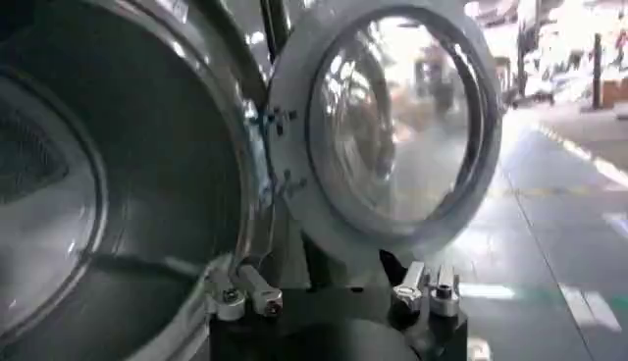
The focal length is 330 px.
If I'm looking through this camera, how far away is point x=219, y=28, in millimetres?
around 440 millimetres
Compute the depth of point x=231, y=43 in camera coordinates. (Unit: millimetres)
around 459 millimetres
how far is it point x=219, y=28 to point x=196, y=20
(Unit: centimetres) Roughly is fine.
around 3 centimetres
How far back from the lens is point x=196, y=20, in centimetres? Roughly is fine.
around 42 centimetres
